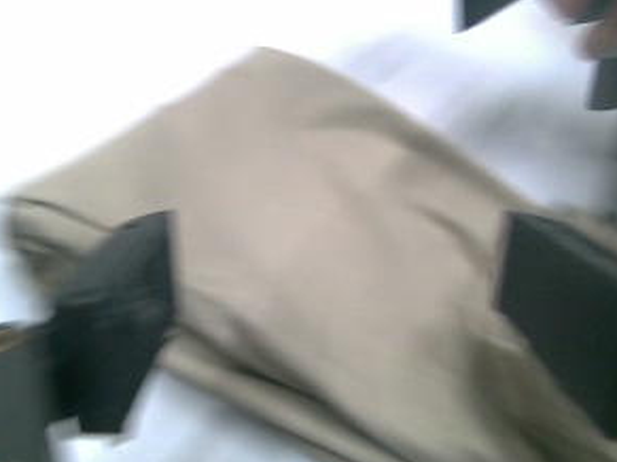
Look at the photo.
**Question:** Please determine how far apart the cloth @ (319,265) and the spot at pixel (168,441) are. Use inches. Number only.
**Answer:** 3.4

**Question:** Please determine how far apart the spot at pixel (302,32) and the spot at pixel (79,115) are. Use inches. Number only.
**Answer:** 6.4

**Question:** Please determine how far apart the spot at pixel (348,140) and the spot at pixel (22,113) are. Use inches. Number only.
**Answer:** 6.1

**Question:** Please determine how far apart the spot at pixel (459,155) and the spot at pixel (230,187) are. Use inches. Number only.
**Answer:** 4.8

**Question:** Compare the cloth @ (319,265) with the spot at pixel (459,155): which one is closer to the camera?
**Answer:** cloth @ (319,265)

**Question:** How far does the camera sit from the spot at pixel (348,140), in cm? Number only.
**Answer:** 24.0

